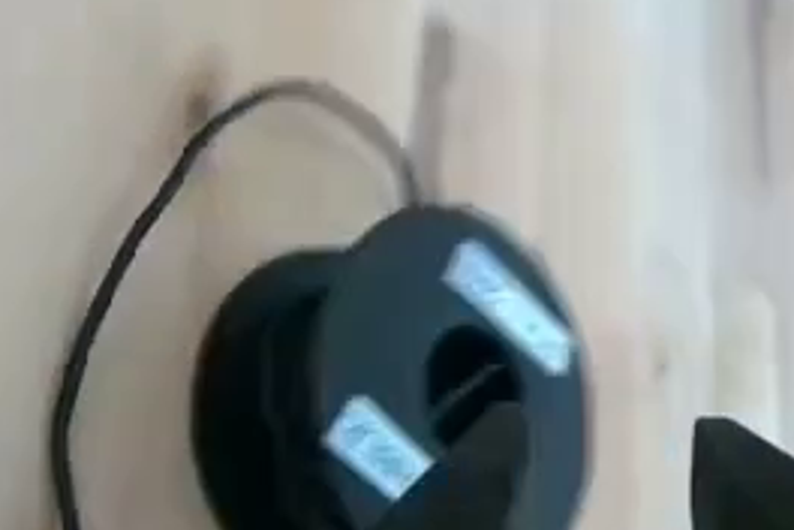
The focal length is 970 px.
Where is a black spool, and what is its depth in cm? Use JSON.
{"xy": [389, 335], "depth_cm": 14.5}
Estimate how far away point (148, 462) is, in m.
0.155
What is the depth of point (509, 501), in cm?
8.0
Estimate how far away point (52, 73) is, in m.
0.156
